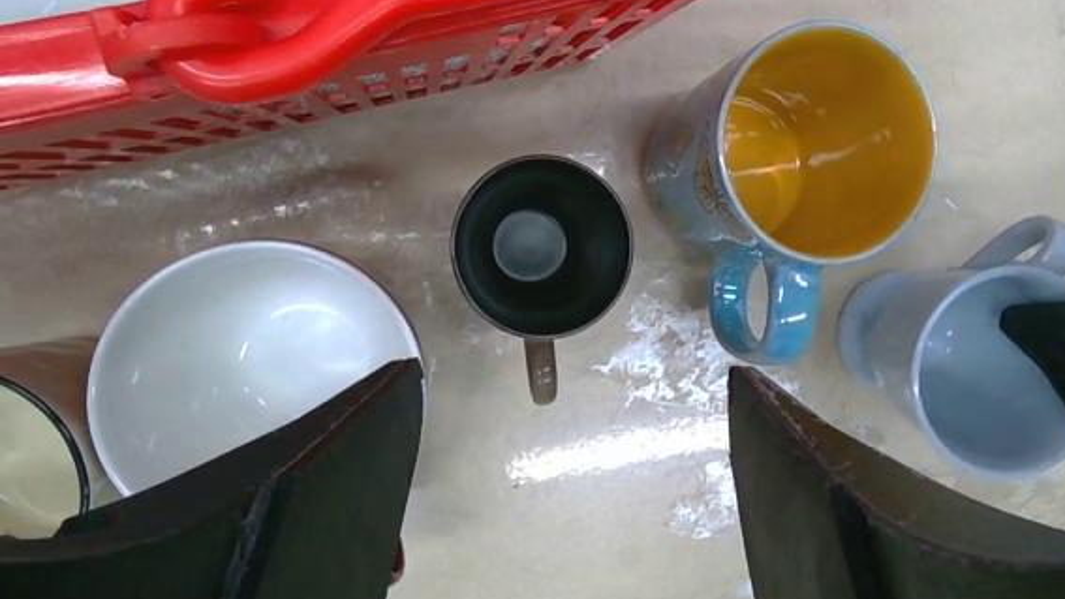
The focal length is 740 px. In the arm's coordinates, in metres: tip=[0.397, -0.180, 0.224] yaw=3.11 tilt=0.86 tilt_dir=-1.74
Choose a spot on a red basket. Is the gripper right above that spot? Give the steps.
Red basket: pixel (231, 53)
Going straight down, the gripper lands at: (531, 327)
Gap right in the picture ≈ -0.054 m
Gap up in the picture ≈ 0.052 m
Picture right, in the arm's axes = (cos(yaw), sin(yaw)) = (cos(3.11), sin(3.11)) = (-1.000, 0.032)
Picture up, in the arm's axes = (-sin(yaw), cos(yaw)) = (-0.032, -1.000)
Move = gap right · picture right + gap up · picture up = -0.054 · (-1.000, 0.032) + 0.052 · (-0.032, -1.000) = (0.052, -0.054) m
New position = tip + move = (0.397, -0.180) + (0.052, -0.054) = (0.449, -0.234) m
Length of the move = √(0.052² + (-0.054)²) = 0.075 m
Lined up (within 0.02 m)? 0.075 ≥ 0.02, so no
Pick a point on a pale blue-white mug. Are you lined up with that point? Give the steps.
Pale blue-white mug: pixel (840, 96)
Going straight down, the gripper lands at: (531, 327)
Gap right in the picture ≈ 0.125 m
Gap up in the picture ≈ 0.093 m
Picture right, in the arm's axes = (cos(yaw), sin(yaw)) = (cos(3.11), sin(3.11)) = (-1.000, 0.032)
Picture up, in the arm's axes = (-sin(yaw), cos(yaw)) = (-0.032, -1.000)
Move = gap right · picture right + gap up · picture up = 0.125 · (-1.000, 0.032) + 0.093 · (-0.032, -1.000) = (-0.128, -0.089) m
New position = tip + move = (0.397, -0.180) + (-0.128, -0.089) = (0.269, -0.269) m
Length of the move = √((-0.128)² + (-0.089)²) = 0.156 m
Lined up (within 0.02 m)? 0.156 ≥ 0.02, so no
